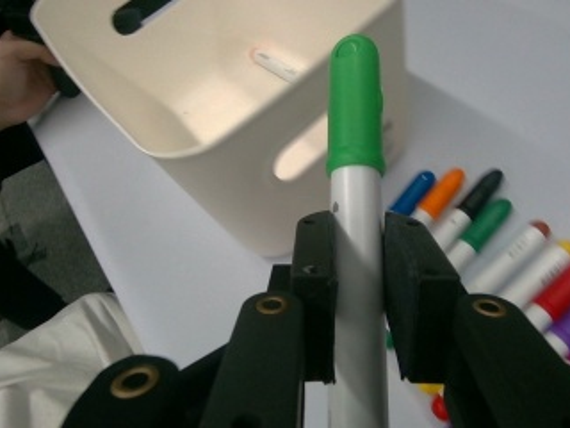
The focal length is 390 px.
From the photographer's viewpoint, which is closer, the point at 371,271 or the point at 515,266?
the point at 371,271

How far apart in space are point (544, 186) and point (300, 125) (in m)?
0.198

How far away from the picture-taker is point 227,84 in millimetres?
426

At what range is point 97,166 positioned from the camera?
0.433 metres

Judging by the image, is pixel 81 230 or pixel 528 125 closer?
pixel 528 125

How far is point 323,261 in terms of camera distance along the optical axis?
0.080 metres

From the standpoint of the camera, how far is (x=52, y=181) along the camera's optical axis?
5.051 ft

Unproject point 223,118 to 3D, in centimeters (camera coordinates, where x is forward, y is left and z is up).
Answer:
(40.4, 6.2, 9.8)

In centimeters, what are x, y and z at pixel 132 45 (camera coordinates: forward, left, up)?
(37.7, 14.2, 15.9)

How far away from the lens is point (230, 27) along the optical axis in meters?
0.415

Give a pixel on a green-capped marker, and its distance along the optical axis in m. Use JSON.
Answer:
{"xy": [355, 170], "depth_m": 0.110}

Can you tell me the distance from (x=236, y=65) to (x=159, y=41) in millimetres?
80

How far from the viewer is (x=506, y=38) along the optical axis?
352 millimetres

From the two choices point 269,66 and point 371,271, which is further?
point 269,66

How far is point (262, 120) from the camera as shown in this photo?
0.191 metres

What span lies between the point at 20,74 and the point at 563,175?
0.537m

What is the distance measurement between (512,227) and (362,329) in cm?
23.1

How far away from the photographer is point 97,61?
1.190ft
